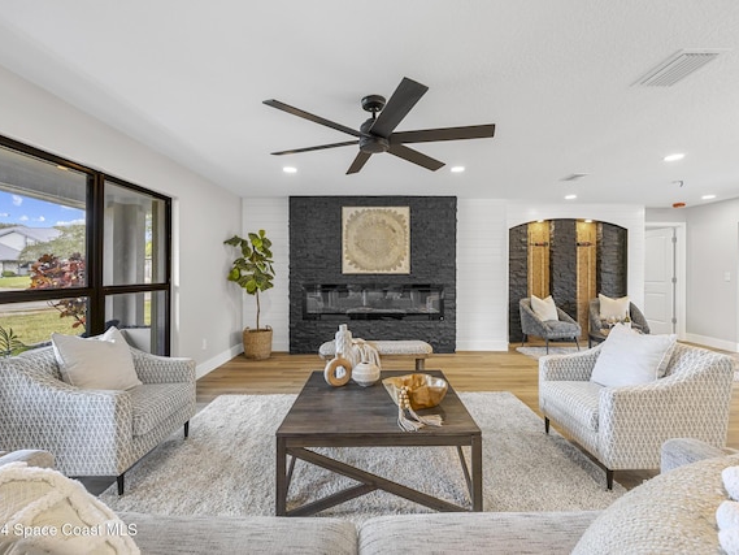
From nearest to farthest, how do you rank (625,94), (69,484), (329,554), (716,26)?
(69,484) → (329,554) → (716,26) → (625,94)

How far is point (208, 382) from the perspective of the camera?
164 inches

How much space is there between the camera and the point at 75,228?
2858 millimetres

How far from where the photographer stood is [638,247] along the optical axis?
6222 mm

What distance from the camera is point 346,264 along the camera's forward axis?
559 cm

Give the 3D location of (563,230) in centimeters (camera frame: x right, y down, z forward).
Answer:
(341, -82, 647)

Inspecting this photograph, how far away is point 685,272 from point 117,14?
8184 mm

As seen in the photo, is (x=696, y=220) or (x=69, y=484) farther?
(x=696, y=220)

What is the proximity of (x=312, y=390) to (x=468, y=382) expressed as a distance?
224 cm

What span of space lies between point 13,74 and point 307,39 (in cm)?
183

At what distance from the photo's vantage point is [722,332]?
5771 millimetres

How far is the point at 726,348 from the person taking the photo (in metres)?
5.70

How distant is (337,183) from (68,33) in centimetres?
319

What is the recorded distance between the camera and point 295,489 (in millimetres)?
2061

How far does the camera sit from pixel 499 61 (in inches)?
79.6

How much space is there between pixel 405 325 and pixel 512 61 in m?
4.02

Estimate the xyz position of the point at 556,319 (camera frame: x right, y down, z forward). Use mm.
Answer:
(2971, 660, 5836)

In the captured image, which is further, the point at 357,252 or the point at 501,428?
the point at 357,252

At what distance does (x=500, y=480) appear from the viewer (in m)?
2.14

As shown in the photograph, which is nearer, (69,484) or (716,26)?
(69,484)

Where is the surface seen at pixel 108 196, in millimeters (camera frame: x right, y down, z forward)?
(-2188, -676, 3164)

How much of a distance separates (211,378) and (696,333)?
25.0 feet

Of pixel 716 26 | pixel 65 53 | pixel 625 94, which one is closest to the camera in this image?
pixel 716 26
